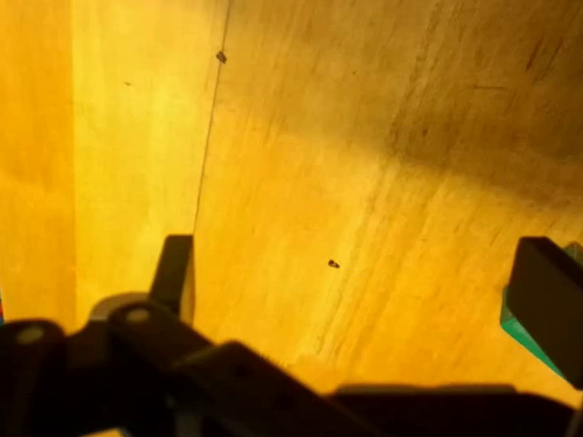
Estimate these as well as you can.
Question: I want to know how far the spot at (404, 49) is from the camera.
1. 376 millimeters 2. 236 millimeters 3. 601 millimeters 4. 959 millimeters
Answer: 2

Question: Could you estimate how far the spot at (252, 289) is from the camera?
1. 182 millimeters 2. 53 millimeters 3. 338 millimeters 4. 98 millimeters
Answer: 3

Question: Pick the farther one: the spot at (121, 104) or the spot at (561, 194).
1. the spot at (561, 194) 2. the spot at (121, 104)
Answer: 2

